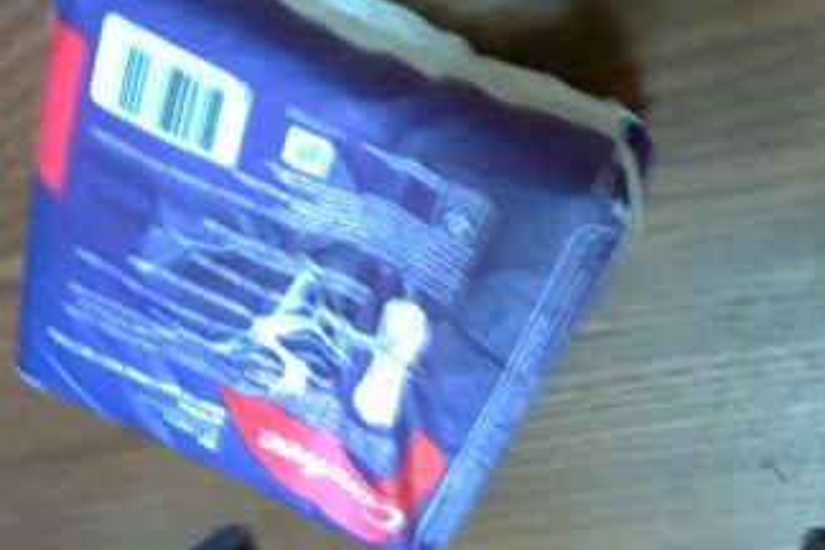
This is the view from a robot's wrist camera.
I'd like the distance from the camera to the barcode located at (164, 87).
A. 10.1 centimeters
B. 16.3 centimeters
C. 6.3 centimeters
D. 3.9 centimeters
B
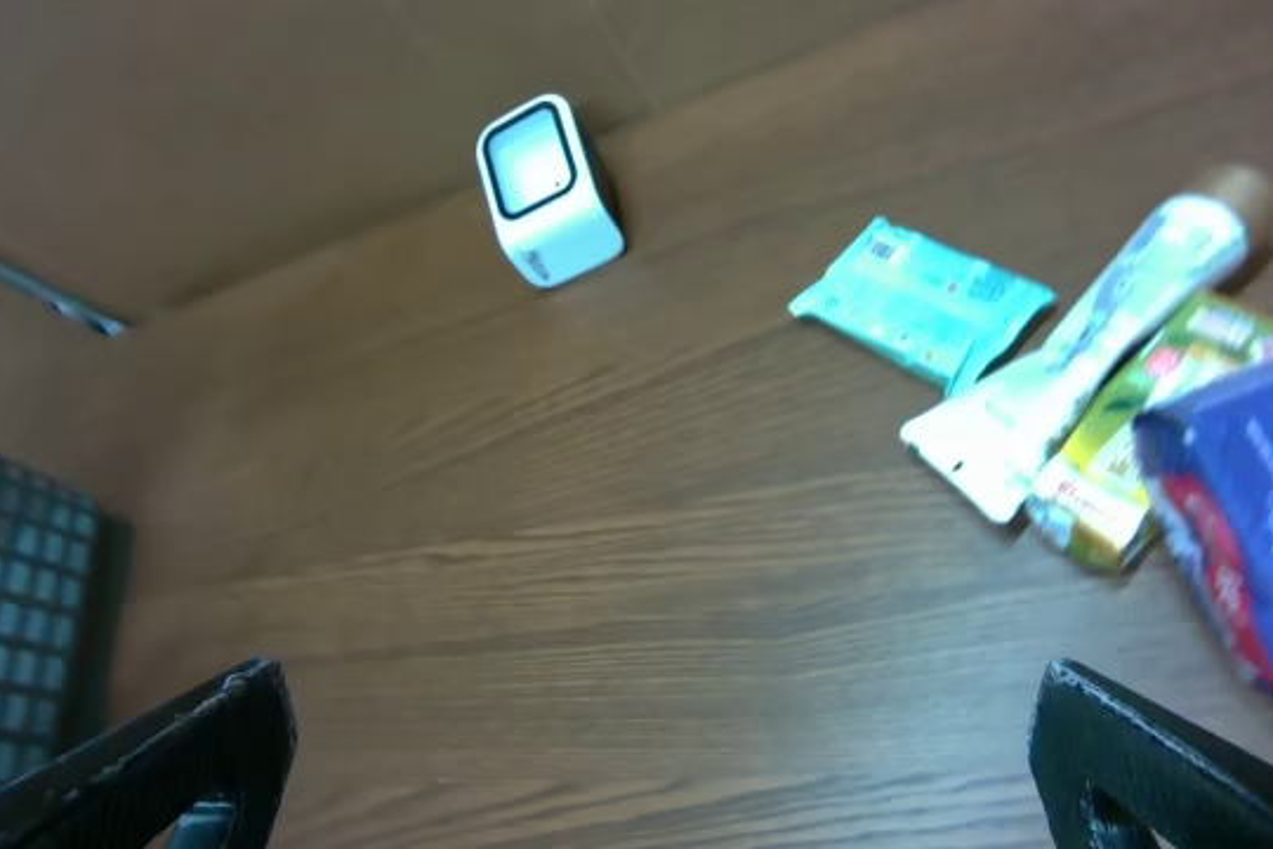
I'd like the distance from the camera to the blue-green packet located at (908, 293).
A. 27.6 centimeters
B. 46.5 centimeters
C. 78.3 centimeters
B
